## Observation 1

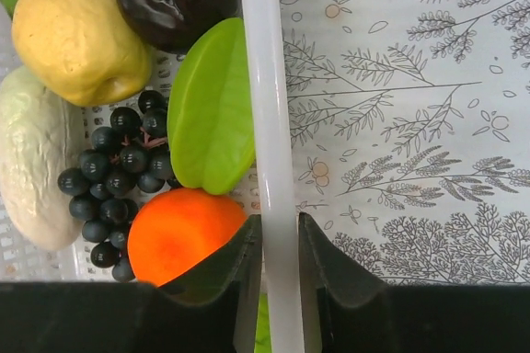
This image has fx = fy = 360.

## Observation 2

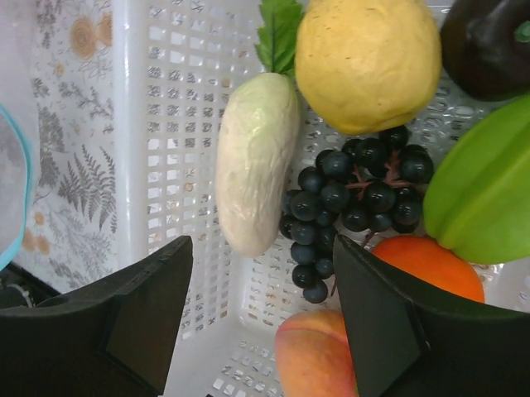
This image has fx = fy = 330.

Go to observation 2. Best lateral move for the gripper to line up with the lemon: right.
